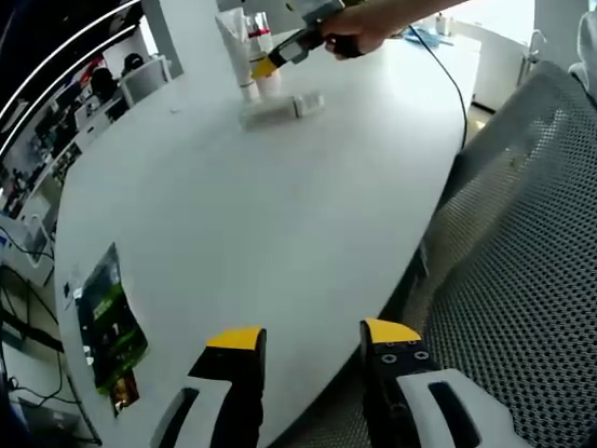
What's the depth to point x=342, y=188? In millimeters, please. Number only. 209
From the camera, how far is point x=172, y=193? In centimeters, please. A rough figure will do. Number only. 26
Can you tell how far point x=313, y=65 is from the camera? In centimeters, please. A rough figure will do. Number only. 46
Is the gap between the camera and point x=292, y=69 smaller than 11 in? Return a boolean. false
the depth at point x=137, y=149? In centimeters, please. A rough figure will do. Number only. 38
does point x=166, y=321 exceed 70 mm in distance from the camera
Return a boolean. true
